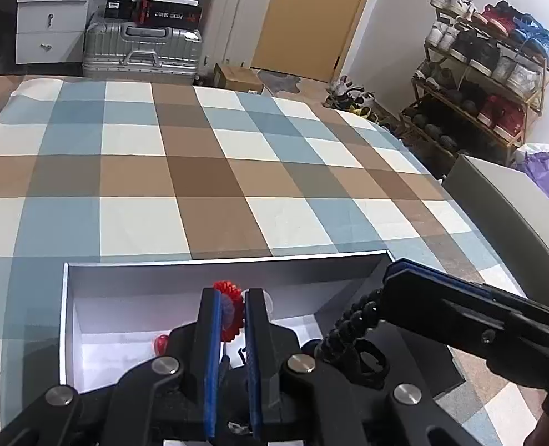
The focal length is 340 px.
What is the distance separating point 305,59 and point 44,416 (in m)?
2.47

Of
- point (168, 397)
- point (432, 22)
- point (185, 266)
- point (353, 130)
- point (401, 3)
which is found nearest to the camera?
point (168, 397)

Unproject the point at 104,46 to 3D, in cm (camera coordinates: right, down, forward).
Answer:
(-63.1, -67.9, 106.1)

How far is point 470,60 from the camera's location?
1.20 m

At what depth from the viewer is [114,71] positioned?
44.85 inches

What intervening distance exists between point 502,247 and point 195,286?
0.48 metres

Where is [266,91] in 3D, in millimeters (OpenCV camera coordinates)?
(-35, -741, 1834)

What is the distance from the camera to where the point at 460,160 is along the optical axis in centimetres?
52.1

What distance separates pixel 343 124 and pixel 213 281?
17.58 inches

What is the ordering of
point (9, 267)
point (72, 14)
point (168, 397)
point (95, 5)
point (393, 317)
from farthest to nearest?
point (95, 5) → point (72, 14) → point (9, 267) → point (393, 317) → point (168, 397)

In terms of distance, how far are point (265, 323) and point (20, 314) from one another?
15.6 cm

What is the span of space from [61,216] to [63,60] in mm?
1458

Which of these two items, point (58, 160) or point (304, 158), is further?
point (304, 158)

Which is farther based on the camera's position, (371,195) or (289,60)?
(289,60)

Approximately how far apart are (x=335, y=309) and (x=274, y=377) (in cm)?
15.9

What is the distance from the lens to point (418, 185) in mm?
465

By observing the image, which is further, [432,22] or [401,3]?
[401,3]

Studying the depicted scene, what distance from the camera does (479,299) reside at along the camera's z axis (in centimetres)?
9.6

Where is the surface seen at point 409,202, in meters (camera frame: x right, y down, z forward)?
(0.174, -0.025, 0.413)

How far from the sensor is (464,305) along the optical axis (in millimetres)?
97

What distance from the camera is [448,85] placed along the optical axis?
141.4cm

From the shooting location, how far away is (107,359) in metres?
0.16

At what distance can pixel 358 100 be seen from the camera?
1.96 meters
